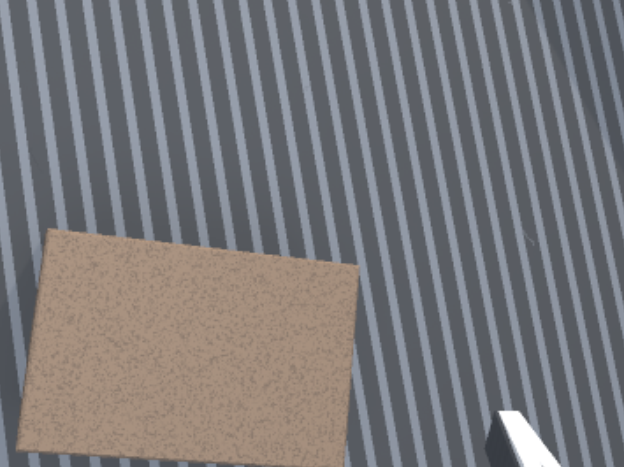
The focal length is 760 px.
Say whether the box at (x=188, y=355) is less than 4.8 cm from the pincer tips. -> Nope
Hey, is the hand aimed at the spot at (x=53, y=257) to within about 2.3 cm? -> Nope
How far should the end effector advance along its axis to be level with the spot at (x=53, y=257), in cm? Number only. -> 6.7
